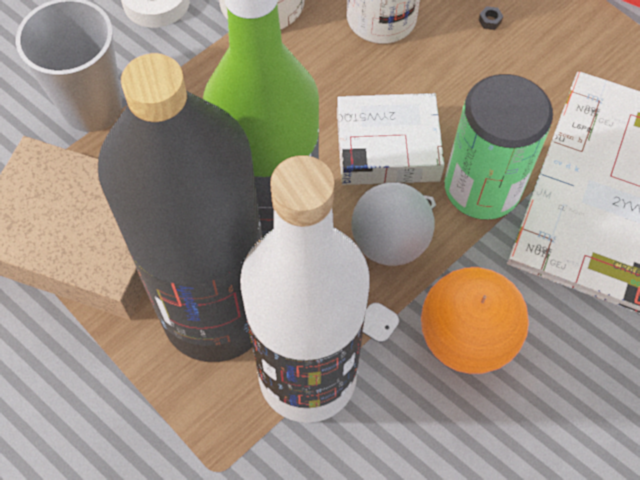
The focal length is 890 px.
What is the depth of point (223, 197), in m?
0.492
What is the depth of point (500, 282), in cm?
65.7
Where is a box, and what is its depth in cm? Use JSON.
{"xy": [389, 139], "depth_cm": 75.7}
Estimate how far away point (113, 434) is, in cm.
67.5
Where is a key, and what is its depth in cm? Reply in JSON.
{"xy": [379, 322], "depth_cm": 71.1}
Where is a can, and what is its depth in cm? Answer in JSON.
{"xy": [497, 145], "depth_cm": 65.0}
